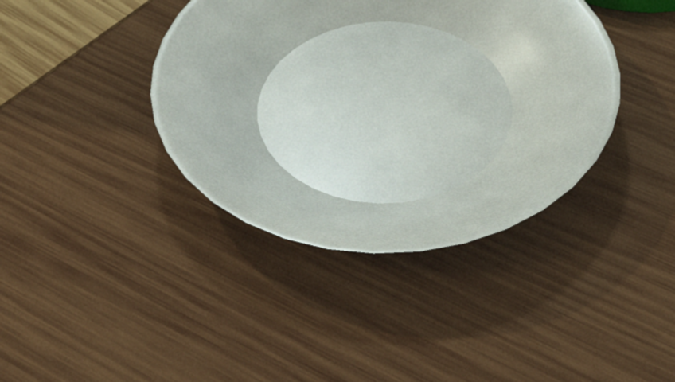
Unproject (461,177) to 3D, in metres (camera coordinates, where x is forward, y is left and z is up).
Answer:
(0.429, -0.042, 0.004)

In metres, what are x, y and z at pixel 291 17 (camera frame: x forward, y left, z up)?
(0.478, 0.017, 0.066)

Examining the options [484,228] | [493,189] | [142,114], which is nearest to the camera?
[484,228]

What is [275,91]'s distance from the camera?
1.507ft

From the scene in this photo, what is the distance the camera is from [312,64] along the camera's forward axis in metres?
0.468

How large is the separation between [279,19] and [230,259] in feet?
0.356

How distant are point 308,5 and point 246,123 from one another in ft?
0.204

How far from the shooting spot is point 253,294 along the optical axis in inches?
15.92

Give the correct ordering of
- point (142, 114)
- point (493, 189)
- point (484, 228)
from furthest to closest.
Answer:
point (142, 114)
point (493, 189)
point (484, 228)

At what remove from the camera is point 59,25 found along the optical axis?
492 mm

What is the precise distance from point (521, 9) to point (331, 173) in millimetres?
100

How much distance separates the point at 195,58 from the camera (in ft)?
1.489

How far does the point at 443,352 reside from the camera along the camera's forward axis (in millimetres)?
387

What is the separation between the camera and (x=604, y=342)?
1.271ft

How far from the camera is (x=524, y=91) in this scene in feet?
1.480

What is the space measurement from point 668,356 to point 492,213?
69 millimetres

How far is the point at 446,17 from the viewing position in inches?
18.85

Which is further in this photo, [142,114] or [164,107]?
[142,114]

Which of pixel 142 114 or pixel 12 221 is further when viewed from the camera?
pixel 142 114

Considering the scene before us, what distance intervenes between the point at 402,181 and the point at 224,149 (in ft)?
0.202

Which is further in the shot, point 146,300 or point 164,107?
point 164,107

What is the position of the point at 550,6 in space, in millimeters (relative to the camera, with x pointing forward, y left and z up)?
(463, -78, 68)

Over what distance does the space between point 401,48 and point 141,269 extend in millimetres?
132
